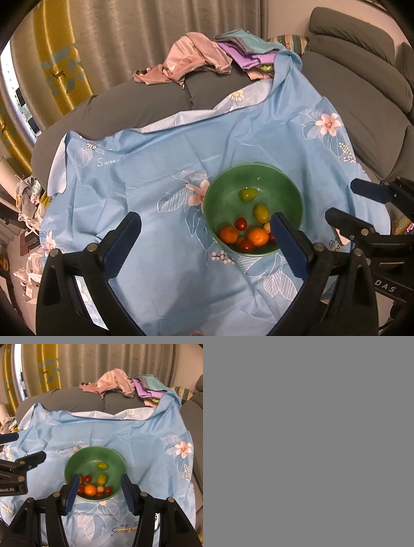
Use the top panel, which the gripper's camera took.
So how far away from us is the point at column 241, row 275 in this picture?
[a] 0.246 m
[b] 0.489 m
a
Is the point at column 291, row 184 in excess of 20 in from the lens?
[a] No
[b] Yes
a
